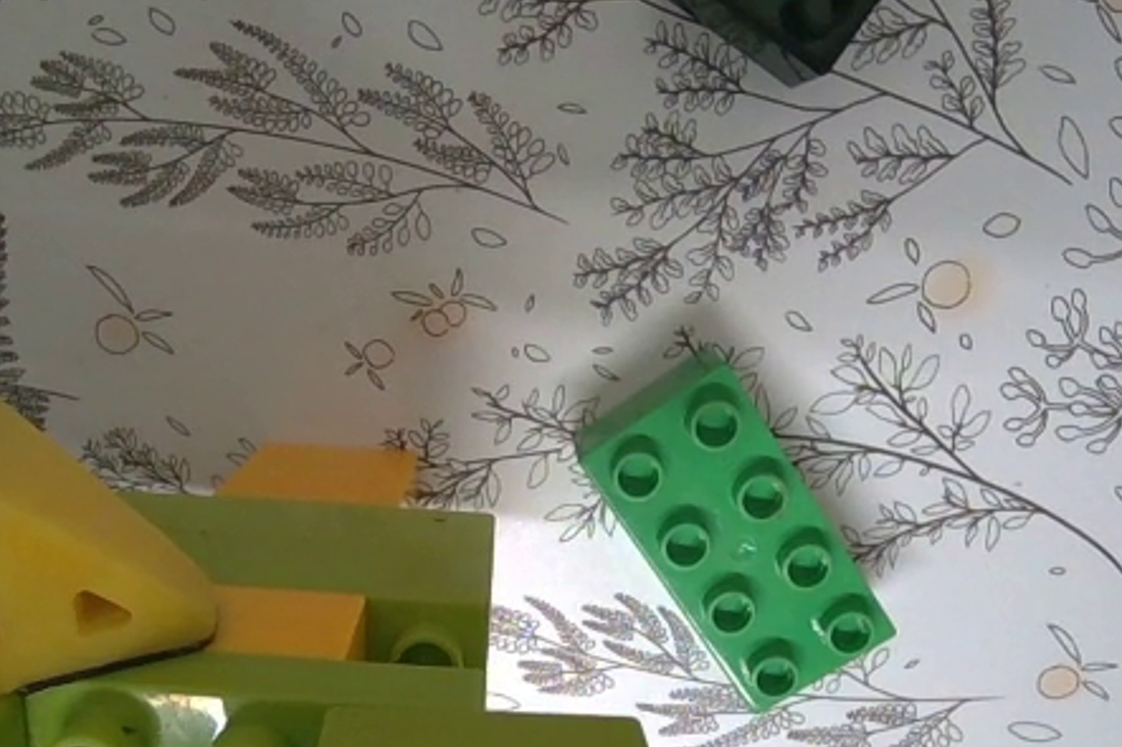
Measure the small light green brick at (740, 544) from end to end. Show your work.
Real span ~ 6.4 cm
Edge pixels: (642, 393), (826, 675)
Span in pixels = sqrt((826 - 642)**2 + (675 - 393)**2) = 337 px
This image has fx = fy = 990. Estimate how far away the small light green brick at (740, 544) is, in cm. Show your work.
Depth = focal length * real span / span in pixels = 990 * 6.4 / 337 = 18.8 cm
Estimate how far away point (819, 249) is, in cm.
18.4
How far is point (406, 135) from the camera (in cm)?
18.2
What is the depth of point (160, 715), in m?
0.100
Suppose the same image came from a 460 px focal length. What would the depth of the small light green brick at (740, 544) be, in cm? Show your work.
Depth = focal length * real span / span in pixels = 460 * 6.4 / 337 = 8.7 cm
